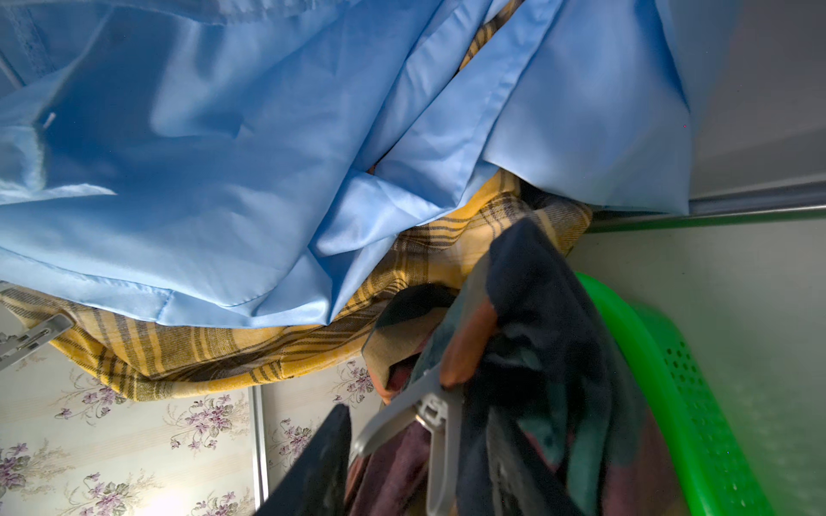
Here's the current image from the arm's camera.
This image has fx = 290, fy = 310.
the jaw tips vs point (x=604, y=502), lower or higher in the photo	Higher.
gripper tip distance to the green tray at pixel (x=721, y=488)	14.1cm.
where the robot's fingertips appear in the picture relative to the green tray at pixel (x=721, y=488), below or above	Above.
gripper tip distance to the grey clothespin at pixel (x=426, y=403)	0.6cm.
